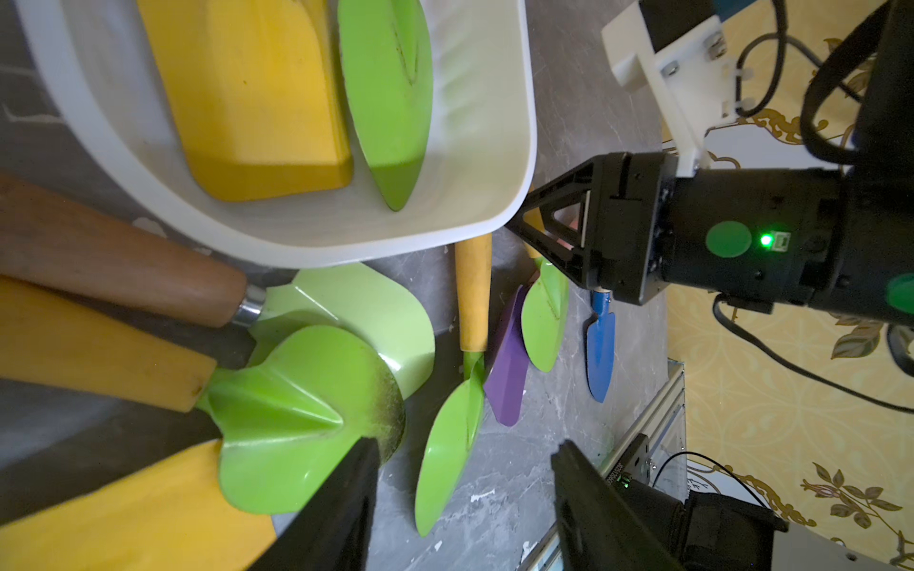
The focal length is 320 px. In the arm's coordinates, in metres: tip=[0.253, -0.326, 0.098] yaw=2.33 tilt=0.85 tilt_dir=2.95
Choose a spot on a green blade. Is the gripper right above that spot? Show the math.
Green blade: pixel (293, 409)
Going straight down, the gripper lands at: (354, 392)
Gap right in the image: about -0.027 m
Gap up in the image: about 0.001 m
Image right, in the arm's axes = (cos(yaw), sin(yaw)) = (cos(2.33), sin(2.33)) = (-0.688, 0.725)
Image up, in the arm's axes = (-sin(yaw), cos(yaw)) = (-0.725, -0.688)
Move = gap right * image right + gap up * image up = -0.027 * (-0.688, 0.725) + 0.001 * (-0.725, -0.688) = (0.018, -0.020) m
New position = tip + move = (0.253, -0.326) + (0.018, -0.020) = (0.271, -0.346) m
Length of the move = sqrt(0.018^2 + (-0.020)^2) = 0.027 m
Lined up (within 0.02 m)? 0.027 >= 0.02, so no
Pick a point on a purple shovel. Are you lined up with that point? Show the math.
Purple shovel: pixel (502, 387)
Going straight down, the gripper lands at: (354, 392)
Gap right in the image: about 0.113 m
Gap up in the image: about -0.026 m
Image right, in the arm's axes = (cos(yaw), sin(yaw)) = (cos(2.33), sin(2.33)) = (-0.688, 0.725)
Image up, in the arm's axes = (-sin(yaw), cos(yaw)) = (-0.725, -0.688)
Move = gap right * image right + gap up * image up = 0.113 * (-0.688, 0.725) + (-0.026) * (-0.725, -0.688) = (-0.059, 0.100) m
New position = tip + move = (0.253, -0.326) + (-0.059, 0.100) = (0.194, -0.226) m
Length of the move = sqrt((-0.059)^2 + 0.100^2) = 0.116 m
Lined up (within 0.02 m)? 0.116 >= 0.02, so no
